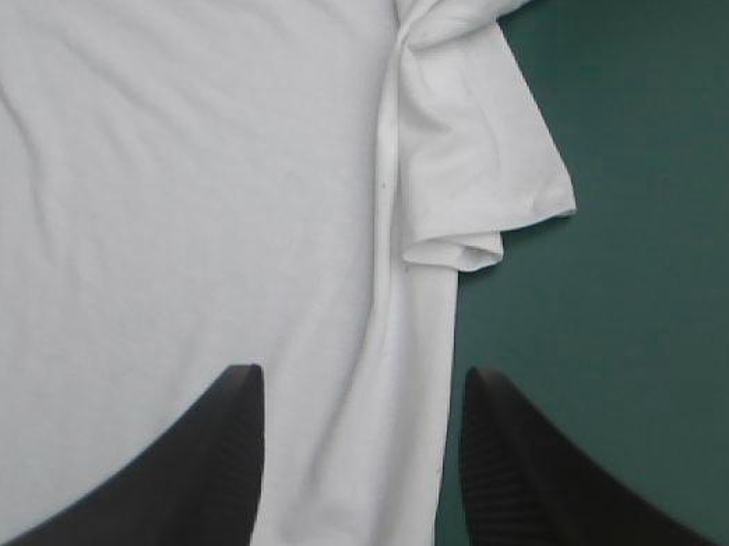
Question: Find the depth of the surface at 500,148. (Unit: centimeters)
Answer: 42.1

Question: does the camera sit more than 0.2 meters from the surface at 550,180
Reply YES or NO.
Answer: YES.

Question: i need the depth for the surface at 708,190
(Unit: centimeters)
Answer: 40.7

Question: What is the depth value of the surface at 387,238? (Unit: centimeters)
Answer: 40.7

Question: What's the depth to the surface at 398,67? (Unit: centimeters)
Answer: 41.9

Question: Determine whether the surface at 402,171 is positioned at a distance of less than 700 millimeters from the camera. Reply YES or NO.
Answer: YES.

